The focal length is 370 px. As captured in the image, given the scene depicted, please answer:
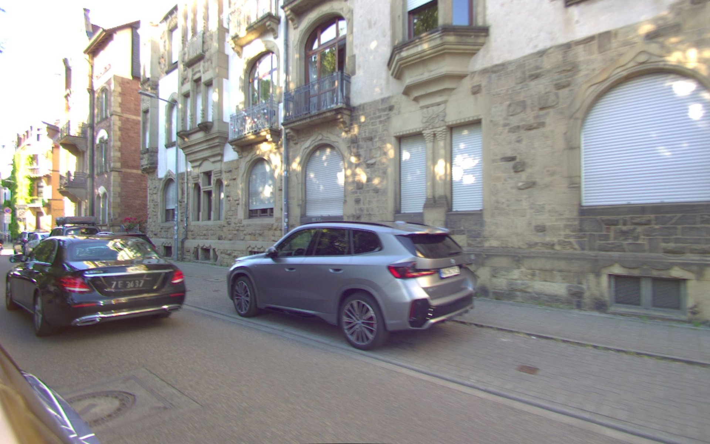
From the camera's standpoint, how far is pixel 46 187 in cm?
4355

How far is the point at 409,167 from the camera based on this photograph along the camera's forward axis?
909cm

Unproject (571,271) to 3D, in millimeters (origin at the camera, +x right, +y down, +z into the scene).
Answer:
(3864, 858, 6406)

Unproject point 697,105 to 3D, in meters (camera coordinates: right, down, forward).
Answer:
(5.31, -1.70, 5.62)

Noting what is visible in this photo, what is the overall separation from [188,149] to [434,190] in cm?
1169

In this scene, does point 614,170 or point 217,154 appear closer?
point 614,170

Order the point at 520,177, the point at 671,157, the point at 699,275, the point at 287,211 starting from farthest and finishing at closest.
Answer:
the point at 287,211 → the point at 520,177 → the point at 671,157 → the point at 699,275

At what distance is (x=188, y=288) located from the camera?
14.9 m

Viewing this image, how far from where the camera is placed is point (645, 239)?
5.84m

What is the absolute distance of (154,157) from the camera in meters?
18.9

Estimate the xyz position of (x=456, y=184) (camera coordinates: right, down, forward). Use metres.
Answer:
(2.39, -0.80, 8.27)

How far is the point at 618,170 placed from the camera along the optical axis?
6270 millimetres

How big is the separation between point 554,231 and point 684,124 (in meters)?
2.42

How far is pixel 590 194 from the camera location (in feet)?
21.4

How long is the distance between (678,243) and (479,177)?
3.43 metres

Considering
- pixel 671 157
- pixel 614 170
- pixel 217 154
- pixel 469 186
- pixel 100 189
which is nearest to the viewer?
pixel 671 157

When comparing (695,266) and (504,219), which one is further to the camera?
(504,219)

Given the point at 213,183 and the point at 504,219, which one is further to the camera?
the point at 213,183

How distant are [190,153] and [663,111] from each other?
15.5 m

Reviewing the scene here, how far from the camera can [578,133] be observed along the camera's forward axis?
646 cm

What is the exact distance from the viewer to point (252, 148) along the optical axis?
13129 mm

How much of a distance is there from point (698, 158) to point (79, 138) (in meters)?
32.7

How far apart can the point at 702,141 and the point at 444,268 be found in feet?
15.3
